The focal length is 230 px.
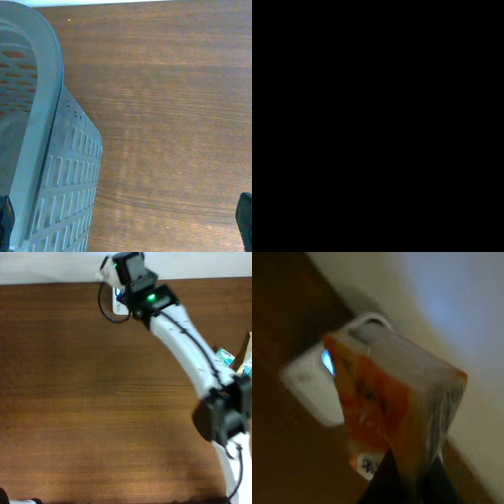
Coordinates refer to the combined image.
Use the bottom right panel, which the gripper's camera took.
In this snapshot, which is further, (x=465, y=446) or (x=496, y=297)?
(x=465, y=446)

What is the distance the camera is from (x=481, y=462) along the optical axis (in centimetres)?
41.4

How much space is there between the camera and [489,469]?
1.354 feet

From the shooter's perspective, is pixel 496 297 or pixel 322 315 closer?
pixel 496 297

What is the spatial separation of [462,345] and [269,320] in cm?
24.5

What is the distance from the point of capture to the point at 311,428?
0.31m

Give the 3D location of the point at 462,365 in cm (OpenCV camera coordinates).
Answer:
(11.5, -1.6, 29.4)

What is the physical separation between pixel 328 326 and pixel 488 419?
0.28m

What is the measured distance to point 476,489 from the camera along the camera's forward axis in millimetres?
437

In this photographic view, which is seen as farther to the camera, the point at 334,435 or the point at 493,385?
the point at 334,435

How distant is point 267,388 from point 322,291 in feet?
0.53

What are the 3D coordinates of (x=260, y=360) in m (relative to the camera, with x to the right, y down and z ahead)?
(-0.139, -0.021, 0.294)

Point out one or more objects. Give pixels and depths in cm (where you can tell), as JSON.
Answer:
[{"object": "white scanner", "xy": [314, 385], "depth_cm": 26.9}, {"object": "orange packet", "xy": [391, 413]}]

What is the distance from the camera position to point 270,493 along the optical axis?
0.27 meters

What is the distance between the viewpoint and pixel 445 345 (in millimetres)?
291

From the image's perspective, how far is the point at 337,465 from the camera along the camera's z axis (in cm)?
31.5

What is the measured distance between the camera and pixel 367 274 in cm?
30.0

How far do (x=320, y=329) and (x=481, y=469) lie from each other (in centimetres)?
39.7
